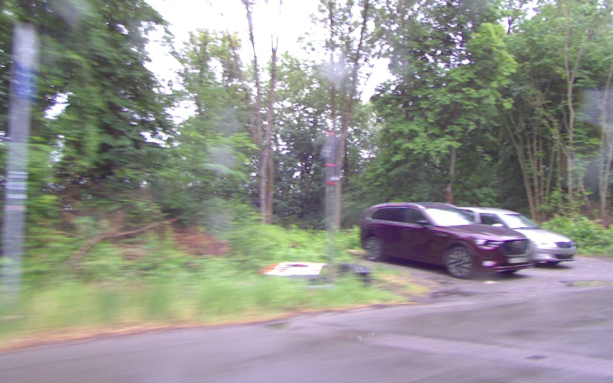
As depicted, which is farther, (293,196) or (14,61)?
(293,196)

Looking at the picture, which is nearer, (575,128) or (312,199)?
(575,128)

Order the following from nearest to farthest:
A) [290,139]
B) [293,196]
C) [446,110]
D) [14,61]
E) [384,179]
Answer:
[14,61] → [446,110] → [384,179] → [293,196] → [290,139]

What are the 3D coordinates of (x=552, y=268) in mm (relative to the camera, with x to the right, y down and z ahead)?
(6395, 1940, 11780)

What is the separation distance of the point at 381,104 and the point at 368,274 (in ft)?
60.8

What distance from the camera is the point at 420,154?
2910cm

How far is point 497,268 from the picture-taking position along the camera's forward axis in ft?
32.9

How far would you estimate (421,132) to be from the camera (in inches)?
958

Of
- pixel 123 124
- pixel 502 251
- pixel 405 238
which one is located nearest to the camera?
pixel 502 251

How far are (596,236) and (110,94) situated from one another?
1909cm

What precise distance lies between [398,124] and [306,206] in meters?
13.4

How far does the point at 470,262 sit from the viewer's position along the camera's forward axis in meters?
10.1

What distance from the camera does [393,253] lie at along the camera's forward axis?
12.3 m

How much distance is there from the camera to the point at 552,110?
27.7m

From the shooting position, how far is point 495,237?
33.4 feet

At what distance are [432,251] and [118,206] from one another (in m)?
9.31

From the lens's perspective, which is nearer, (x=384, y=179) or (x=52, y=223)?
(x=52, y=223)

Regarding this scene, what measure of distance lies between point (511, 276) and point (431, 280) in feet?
6.56

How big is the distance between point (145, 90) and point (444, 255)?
12.4 m

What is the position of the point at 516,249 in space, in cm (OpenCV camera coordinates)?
(480, 128, 1032)

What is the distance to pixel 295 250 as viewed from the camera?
46.5 ft

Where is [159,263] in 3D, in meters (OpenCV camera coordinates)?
(-3.04, 1.44, 8.65)

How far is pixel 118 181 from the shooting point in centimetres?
1520
